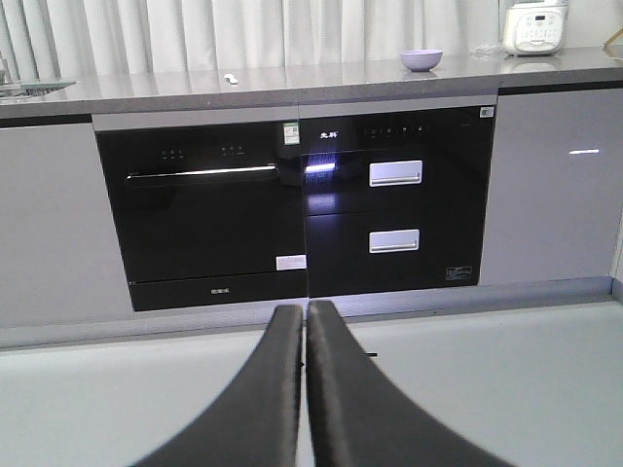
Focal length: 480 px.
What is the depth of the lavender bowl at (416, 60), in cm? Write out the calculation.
Physical size ≈ 11.7 cm
Edges: (401, 60), (440, 60)
Size in the image = 440 - 401 = 39 px
Depth = focal length · physical size / size in the image = 480 · 11.7 / 39 = 144.0 cm
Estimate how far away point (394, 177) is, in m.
1.498
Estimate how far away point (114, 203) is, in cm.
145.8
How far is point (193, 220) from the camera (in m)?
1.499
